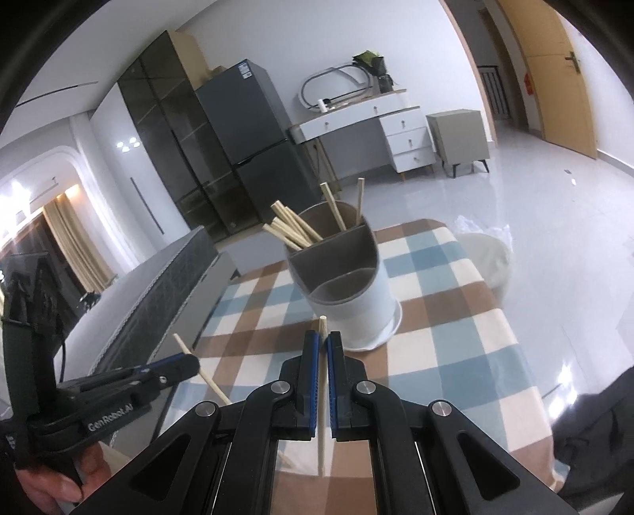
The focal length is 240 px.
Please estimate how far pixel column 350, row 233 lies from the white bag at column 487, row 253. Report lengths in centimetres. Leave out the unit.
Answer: 51.7
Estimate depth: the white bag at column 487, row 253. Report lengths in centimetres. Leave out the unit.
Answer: 57.9
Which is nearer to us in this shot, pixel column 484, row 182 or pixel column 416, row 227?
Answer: pixel column 416, row 227
